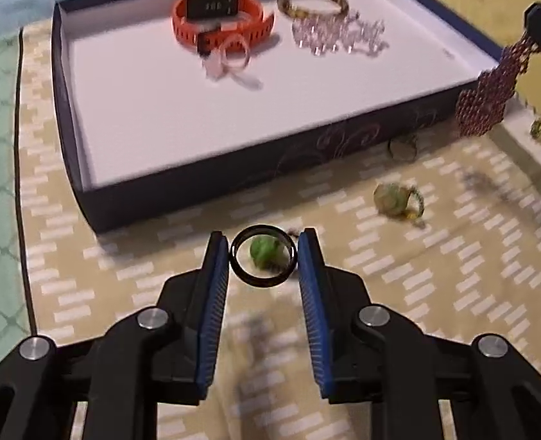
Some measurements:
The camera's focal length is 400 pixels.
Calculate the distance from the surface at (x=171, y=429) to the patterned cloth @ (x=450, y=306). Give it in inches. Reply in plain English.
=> Just about 5.0 inches.
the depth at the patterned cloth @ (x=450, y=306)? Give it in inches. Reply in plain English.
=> Depth: 6.5 inches.
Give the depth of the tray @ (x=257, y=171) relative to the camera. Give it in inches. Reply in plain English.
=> 7.1 inches from the camera.
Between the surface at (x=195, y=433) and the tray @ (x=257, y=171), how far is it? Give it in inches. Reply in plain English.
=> Roughly 4.6 inches.
